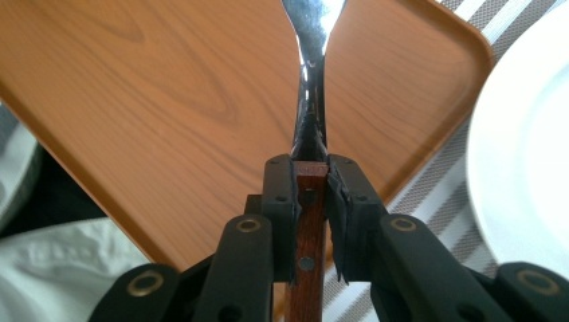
### Which of the handle at x=309, y=227 and the wooden tray at x=168, y=94 is at the greater distance from the camera?
The wooden tray

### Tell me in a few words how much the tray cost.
Can't tell from the photo.

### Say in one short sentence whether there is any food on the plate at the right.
No, the visible part of the plate is empty.

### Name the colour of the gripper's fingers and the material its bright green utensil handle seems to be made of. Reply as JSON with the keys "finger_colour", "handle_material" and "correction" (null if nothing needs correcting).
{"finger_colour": "black", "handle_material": "wood", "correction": "The utensil handle is reddish-brown, not bright green."}

### Which sits closer to the camera, the spot at x=420, y=247 or the spot at x=176, y=203, in this frame?
The spot at x=420, y=247

